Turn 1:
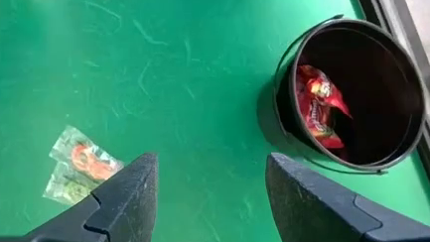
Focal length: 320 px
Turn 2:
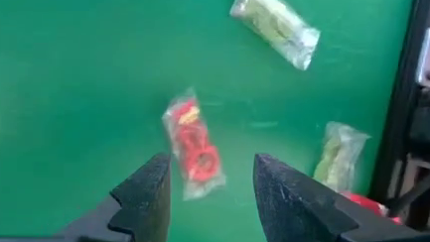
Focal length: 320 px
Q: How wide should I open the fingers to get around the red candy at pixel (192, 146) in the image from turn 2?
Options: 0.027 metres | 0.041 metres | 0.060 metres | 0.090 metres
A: 0.027 metres
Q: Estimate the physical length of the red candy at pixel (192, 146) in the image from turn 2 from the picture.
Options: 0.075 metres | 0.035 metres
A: 0.075 metres
